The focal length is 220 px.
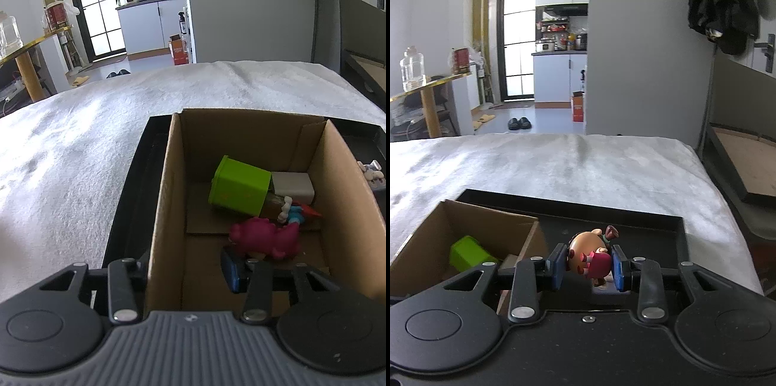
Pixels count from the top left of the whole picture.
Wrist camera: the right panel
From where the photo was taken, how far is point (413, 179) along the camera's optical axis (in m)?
0.473

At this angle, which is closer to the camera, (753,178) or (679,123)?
(753,178)

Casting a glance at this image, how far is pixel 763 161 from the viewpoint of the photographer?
0.507 metres

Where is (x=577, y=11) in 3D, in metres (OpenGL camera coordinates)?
(-0.082, 2.152, -1.971)

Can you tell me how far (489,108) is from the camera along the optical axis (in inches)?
104.56

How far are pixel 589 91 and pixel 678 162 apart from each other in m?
1.053

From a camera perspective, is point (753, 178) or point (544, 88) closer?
point (753, 178)

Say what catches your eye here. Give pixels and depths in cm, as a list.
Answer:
- cardboard box (419,237): 20.2 cm
- small figurine (589,262): 11.2 cm
- black tray (657,226): 32.6 cm

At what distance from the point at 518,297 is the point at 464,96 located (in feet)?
6.360

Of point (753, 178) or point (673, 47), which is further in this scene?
point (673, 47)

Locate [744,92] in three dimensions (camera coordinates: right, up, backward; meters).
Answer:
(0.559, 0.354, -0.558)

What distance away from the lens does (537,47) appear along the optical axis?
83.46 inches

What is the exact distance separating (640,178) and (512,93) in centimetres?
299.9

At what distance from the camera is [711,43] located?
3.344ft

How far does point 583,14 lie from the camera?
6.725 ft

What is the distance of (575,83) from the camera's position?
2315 mm

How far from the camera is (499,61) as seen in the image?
8.312ft

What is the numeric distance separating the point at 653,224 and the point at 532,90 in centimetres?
298.9
